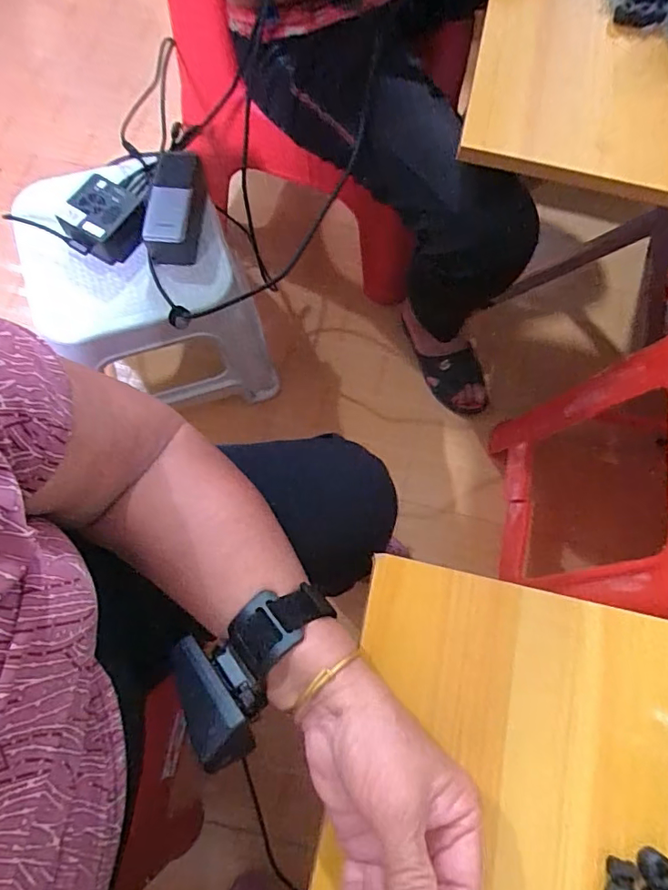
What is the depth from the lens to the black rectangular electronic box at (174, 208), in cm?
64.4
